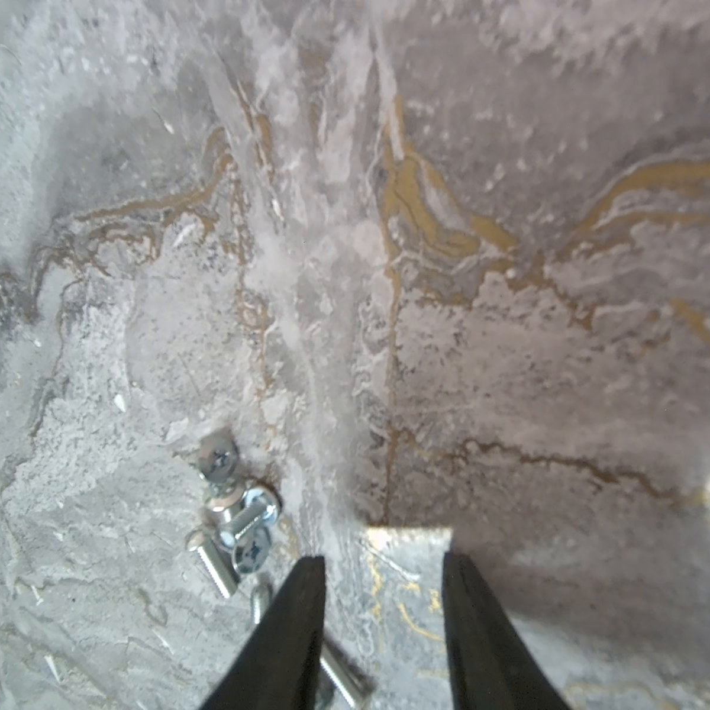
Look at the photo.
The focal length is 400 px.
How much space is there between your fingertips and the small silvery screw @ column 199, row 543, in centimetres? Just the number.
7
